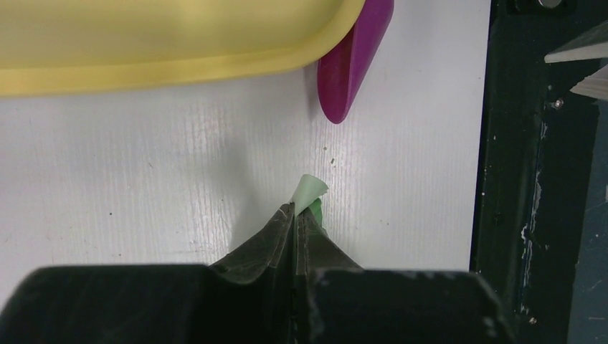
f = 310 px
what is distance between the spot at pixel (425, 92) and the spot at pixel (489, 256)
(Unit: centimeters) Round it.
19 cm

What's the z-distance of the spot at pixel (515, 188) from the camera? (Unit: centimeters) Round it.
32 cm

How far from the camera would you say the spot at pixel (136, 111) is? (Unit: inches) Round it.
9 in

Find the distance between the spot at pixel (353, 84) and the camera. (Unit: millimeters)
211 mm

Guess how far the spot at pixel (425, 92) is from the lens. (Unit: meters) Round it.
0.29 m

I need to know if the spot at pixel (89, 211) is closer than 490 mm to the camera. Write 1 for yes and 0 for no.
1

